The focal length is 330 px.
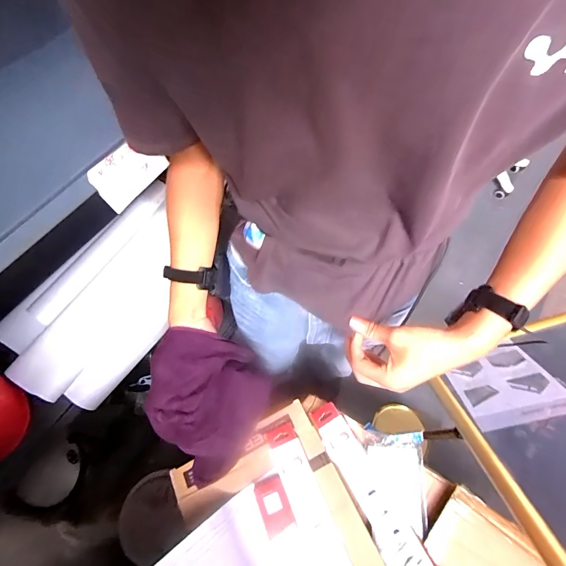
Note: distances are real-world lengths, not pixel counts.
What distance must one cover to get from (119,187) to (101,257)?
0.430 meters

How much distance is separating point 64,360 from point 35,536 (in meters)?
0.536

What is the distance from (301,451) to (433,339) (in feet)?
1.246

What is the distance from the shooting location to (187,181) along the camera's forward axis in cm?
45.4

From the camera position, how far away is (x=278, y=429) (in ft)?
2.161

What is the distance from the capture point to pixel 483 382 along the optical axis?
0.575m

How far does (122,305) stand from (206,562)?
2.058 ft

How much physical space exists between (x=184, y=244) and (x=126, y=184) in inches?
7.14

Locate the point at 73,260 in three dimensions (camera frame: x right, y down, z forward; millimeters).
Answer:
(-571, -62, 907)

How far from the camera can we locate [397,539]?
1.897ft

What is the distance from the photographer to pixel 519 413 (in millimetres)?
505

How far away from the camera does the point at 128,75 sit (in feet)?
0.928

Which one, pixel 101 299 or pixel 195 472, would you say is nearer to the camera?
pixel 195 472

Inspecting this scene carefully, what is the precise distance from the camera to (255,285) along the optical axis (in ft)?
1.512

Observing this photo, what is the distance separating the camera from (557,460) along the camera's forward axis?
568 millimetres

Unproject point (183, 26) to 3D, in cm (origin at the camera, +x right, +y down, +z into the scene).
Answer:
(-6.1, -15.8, 20.5)

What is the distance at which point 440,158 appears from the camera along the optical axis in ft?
0.791

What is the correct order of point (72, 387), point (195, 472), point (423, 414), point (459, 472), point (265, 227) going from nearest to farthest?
point (265, 227) → point (195, 472) → point (72, 387) → point (459, 472) → point (423, 414)

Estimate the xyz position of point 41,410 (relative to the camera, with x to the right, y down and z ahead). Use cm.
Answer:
(-56.5, 29.8, 78.0)

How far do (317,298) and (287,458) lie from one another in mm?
360

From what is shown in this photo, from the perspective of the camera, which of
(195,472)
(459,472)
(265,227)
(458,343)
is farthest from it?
(459,472)

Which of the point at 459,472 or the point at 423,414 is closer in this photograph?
the point at 459,472
